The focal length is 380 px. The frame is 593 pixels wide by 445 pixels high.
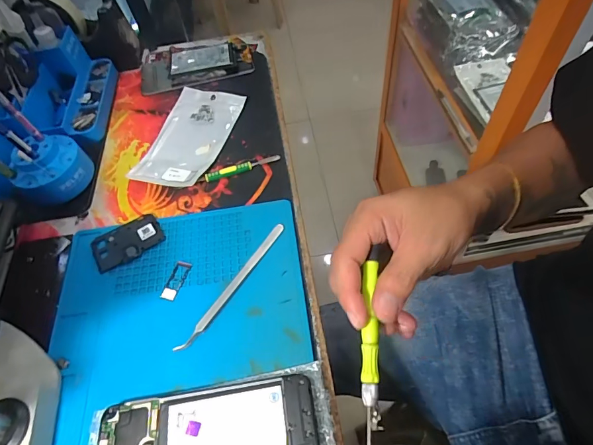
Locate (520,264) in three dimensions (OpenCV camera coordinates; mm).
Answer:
(297, 55, 504)

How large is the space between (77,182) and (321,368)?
1.072 feet

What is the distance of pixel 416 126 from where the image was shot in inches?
37.68

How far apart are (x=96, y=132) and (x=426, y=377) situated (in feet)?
1.641

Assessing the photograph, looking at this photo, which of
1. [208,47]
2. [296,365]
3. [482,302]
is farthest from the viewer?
[208,47]

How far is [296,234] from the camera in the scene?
39.2cm

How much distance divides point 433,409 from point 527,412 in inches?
4.09

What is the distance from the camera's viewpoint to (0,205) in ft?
1.240

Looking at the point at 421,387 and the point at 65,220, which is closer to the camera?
the point at 65,220

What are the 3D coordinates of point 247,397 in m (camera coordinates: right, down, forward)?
(-0.038, 0.134, 0.294)

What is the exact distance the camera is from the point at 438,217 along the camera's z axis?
25.3 centimetres

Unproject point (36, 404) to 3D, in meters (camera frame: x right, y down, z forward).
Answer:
(-0.200, 0.140, 0.296)

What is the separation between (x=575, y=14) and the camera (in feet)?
1.179

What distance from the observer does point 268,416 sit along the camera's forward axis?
0.285 meters

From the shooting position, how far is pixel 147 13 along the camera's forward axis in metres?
1.427

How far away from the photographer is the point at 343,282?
9.46 inches

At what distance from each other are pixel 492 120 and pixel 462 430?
1.232ft

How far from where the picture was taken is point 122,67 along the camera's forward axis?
569mm

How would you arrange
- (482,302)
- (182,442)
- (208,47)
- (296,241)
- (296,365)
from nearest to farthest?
(182,442) < (296,365) < (296,241) < (482,302) < (208,47)

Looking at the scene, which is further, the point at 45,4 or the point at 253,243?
the point at 45,4

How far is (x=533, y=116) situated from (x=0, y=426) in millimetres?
601

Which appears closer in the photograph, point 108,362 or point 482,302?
point 108,362

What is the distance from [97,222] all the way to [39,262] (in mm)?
66
